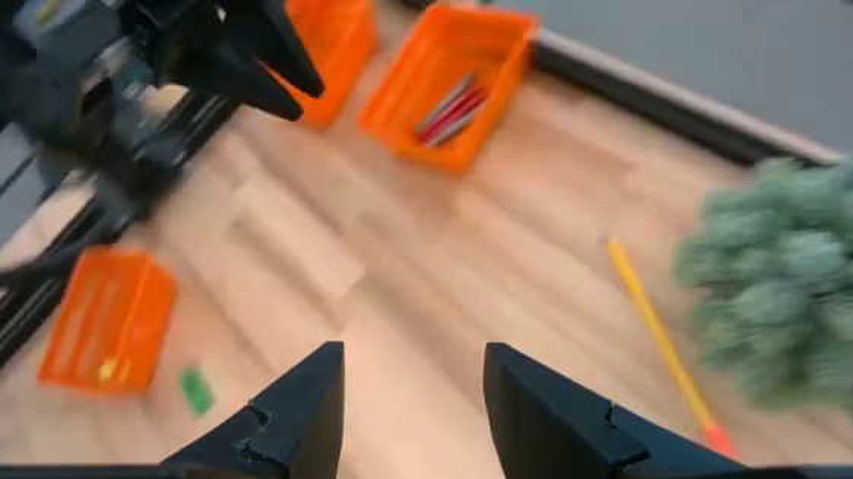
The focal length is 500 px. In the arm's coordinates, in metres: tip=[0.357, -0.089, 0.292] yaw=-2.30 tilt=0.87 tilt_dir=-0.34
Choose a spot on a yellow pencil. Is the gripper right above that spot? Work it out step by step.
Yellow pencil: pixel (665, 348)
Going straight down, the gripper lands at: (554, 457)
Gap right in the picture ≈ 0.085 m
Gap up in the picture ≈ 0.071 m
Picture right, in the arm's axes = (cos(yaw), sin(yaw)) = (cos(-2.30), sin(-2.30)) = (-0.666, -0.746)
Picture up, in the arm's axes = (-sin(yaw), cos(yaw)) = (0.746, -0.666)
Move = gap right × picture right + gap up × picture up = 0.085 × (-0.666, -0.746) + 0.071 × (0.746, -0.666) = (-0.004, -0.111) m
Target = tip + move = (0.357, -0.089) + (-0.004, -0.111) = (0.353, -0.200) m
Distance to move = √((-0.004)² + (-0.111)²) = 0.111 m
Lined up (within 0.02 m)? 0.111 ≥ 0.02, so no
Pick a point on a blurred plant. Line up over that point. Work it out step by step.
Blurred plant: pixel (782, 274)
Going straight down, the gripper lands at: (554, 457)
Gap right in the picture ≈ 0.127 m
Gap up in the picture ≈ 0.071 m
Picture right, in the arm's axes = (cos(yaw), sin(yaw)) = (cos(-2.30), sin(-2.30)) = (-0.666, -0.746)
Picture up, in the arm's axes = (-sin(yaw), cos(yaw)) = (0.746, -0.666)
Move = gap right × picture right + gap up × picture up = 0.127 × (-0.666, -0.746) + 0.071 × (0.746, -0.666) = (-0.032, -0.142) m
Target = tip + move = (0.357, -0.089) + (-0.032, -0.142) = (0.325, -0.231) m
Distance to move = √((-0.032)² + (-0.142)²) = 0.146 m
Lined up before the move (within 0.02 m)? 0.146 ≥ 0.02, so no
